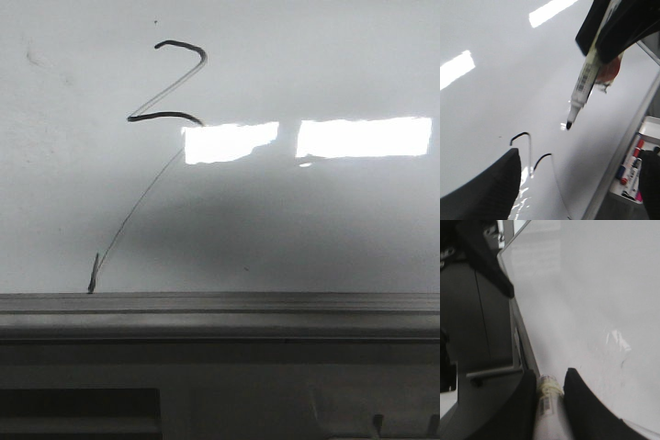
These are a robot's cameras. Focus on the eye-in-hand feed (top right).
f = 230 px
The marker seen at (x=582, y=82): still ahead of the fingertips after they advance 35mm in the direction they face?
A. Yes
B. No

A

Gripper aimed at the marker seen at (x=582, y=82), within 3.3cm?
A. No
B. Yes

B

